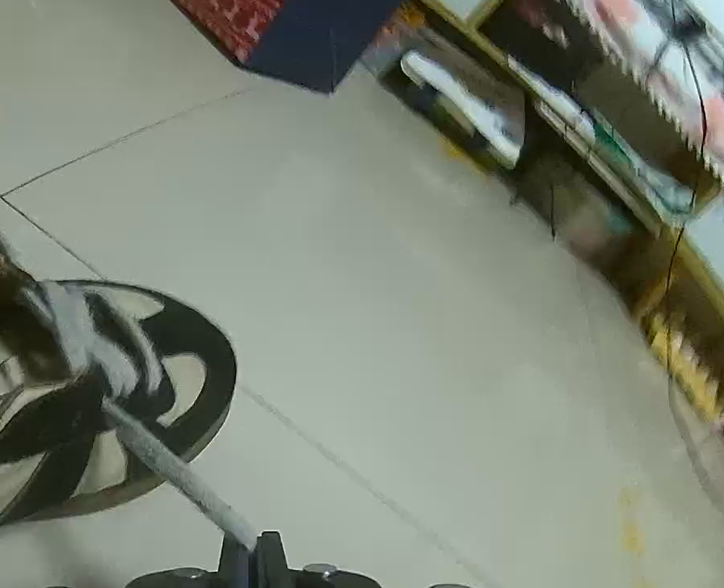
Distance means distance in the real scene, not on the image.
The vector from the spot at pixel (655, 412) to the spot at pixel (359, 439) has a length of 76.1 centimeters.
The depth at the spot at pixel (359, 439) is 35.5 centimeters.
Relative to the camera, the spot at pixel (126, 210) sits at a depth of 36.0 centimeters.
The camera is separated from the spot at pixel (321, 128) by 70.6 centimeters.
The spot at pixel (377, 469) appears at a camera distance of 34.7 centimeters.
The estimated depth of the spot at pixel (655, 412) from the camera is 91.8 centimeters.
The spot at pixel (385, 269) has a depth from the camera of 54.1 centimeters.
